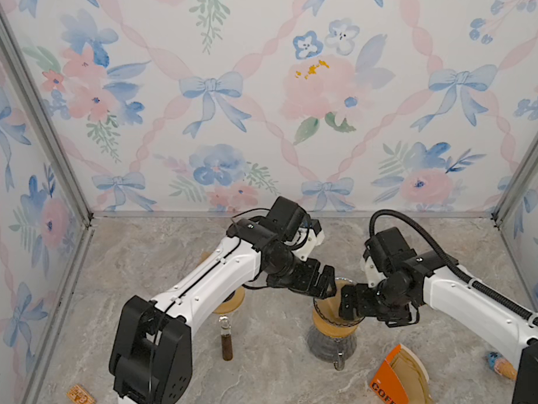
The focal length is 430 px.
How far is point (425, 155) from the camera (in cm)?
114.5
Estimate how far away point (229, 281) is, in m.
0.607
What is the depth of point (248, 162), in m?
1.162
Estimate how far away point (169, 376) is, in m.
0.525
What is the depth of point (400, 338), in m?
1.002
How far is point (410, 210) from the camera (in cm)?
128.4
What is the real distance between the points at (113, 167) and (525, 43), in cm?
100.9
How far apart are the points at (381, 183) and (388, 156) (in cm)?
8.8
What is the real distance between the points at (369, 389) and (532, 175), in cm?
72.4
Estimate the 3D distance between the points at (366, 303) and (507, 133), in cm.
62.9
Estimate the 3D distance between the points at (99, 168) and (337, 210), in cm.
67.5
